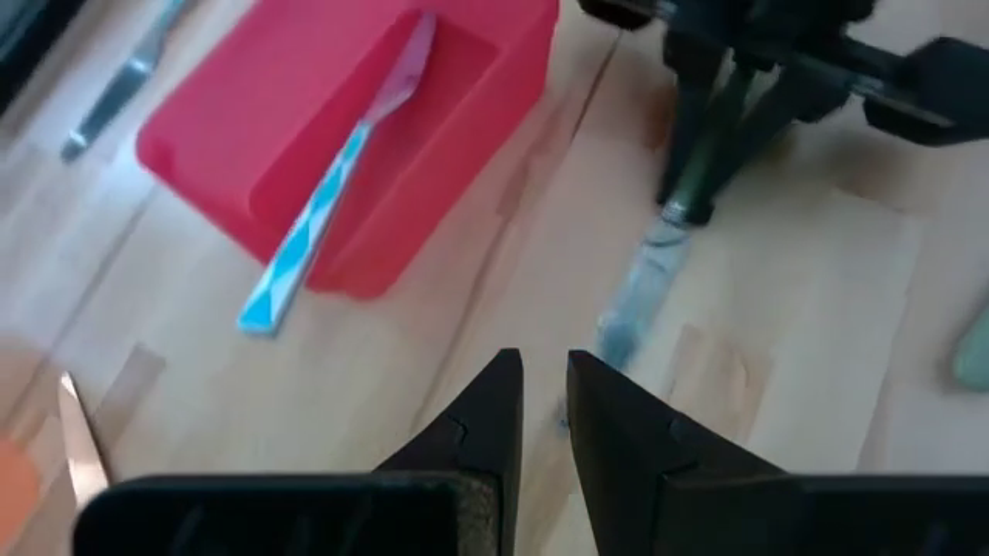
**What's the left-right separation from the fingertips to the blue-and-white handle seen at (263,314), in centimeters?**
About 9.4 centimeters left, I think.

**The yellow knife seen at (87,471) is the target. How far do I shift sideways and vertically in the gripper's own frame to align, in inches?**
You'd move 8.8 inches left and 4.9 inches down.

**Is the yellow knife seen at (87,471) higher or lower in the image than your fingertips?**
The yellow knife seen at (87,471) is lower in the image.

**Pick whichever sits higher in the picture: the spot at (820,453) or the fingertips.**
In the picture, the fingertips appear higher than the spot at (820,453).

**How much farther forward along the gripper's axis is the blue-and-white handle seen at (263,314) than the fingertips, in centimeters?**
Around 6.6 centimeters to go.

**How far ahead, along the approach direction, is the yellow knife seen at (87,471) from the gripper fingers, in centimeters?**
Roughly 11.1 centimeters.

